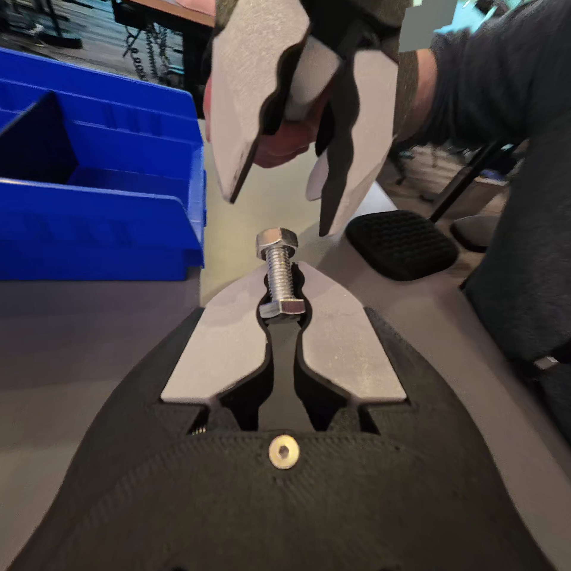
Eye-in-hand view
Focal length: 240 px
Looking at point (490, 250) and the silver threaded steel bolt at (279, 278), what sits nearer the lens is the silver threaded steel bolt at (279, 278).
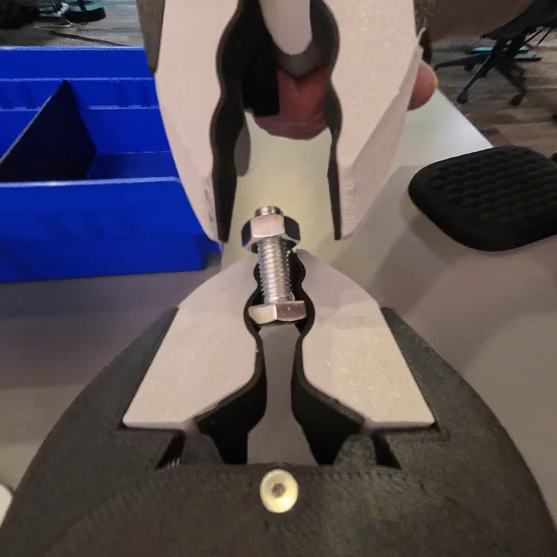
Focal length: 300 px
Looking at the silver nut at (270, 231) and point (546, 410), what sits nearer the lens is the silver nut at (270, 231).
